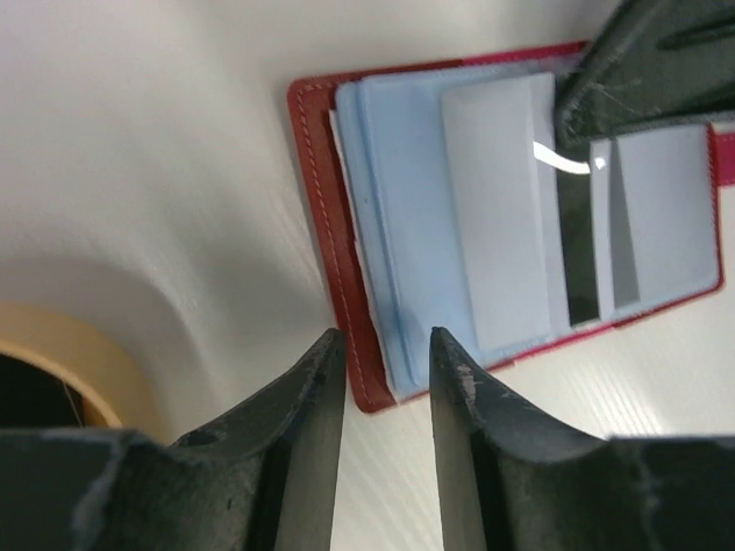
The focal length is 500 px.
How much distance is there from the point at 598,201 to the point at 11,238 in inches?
6.84

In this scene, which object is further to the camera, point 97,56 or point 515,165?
point 515,165

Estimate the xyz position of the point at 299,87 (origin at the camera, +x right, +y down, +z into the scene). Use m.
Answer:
(-0.019, -0.053, 0.144)

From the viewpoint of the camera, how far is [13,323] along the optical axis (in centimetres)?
10.6

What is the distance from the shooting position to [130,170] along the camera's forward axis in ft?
0.449

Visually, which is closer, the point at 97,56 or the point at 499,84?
the point at 97,56

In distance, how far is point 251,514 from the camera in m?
0.052

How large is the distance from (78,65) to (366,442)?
13.5 centimetres

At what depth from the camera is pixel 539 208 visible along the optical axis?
16.1 cm

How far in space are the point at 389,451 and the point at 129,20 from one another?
147 millimetres

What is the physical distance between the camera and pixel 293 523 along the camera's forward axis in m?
0.069

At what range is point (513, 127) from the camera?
0.508 feet

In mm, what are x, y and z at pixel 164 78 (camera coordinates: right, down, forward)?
(-54, -53, 137)

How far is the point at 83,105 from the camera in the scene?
0.434 feet

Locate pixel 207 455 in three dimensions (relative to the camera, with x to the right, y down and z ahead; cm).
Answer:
(-2.0, 2.3, 6.4)

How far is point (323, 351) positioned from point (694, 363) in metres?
0.169

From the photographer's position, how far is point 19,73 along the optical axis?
12.8 cm

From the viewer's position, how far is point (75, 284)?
13.6 centimetres

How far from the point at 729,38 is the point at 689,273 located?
9.2cm

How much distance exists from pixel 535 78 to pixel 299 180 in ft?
0.266
